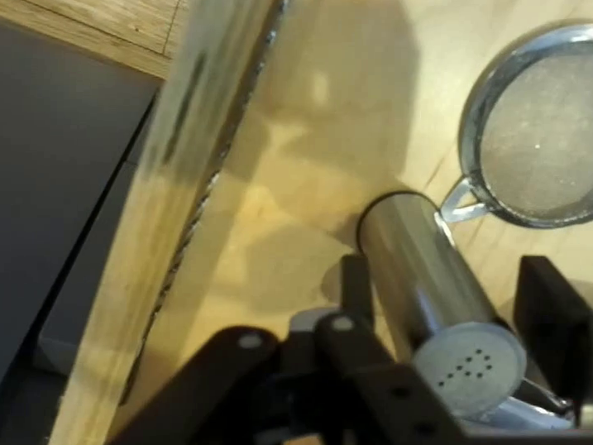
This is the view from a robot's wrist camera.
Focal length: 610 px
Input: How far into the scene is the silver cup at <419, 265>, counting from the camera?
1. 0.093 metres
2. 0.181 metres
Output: 2
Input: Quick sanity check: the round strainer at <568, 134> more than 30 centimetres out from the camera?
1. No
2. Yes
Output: 1
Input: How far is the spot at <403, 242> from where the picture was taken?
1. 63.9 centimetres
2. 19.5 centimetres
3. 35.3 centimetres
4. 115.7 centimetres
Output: 2
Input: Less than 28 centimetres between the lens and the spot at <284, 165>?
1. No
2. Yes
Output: 2
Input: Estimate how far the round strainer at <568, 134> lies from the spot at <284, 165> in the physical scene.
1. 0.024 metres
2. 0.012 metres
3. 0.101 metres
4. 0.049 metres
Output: 3
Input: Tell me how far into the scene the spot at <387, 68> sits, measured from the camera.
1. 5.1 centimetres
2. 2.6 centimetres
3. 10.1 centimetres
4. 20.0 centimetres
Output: 4
